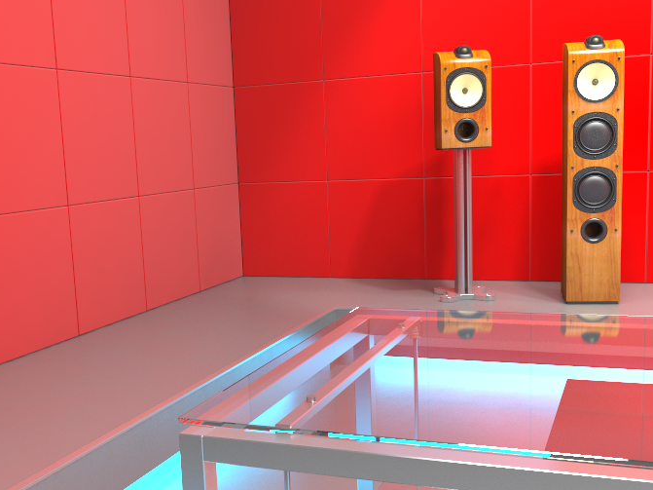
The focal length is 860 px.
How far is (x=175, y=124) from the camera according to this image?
397cm

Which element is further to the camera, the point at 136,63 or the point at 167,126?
the point at 167,126

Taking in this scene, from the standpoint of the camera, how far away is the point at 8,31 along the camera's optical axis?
9.50 ft

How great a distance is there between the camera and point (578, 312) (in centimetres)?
339

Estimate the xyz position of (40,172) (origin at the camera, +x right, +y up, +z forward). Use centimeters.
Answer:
(-102, 26, 305)

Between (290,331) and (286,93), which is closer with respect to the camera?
(290,331)

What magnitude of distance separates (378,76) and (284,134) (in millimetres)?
566

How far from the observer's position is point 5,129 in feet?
9.43

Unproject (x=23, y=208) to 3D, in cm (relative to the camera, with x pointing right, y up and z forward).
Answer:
(-106, 13, 296)

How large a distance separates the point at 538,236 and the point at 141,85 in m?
1.94

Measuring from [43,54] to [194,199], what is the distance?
1220mm

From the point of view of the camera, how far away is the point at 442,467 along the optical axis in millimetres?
704

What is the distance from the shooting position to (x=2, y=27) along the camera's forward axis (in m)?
2.87

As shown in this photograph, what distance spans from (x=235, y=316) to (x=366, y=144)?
4.12 ft

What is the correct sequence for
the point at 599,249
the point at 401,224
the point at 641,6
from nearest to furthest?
the point at 599,249
the point at 641,6
the point at 401,224

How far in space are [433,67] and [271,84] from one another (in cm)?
100

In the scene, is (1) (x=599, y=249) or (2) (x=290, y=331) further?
(1) (x=599, y=249)

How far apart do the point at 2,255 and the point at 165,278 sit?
1095 millimetres

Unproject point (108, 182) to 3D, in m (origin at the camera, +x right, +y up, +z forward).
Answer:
(-0.88, 0.25, 3.45)

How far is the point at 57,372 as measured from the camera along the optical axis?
8.88 ft

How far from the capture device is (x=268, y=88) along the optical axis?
4477 millimetres

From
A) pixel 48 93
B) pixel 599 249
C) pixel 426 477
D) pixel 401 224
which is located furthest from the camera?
pixel 401 224

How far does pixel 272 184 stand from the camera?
14.9 feet
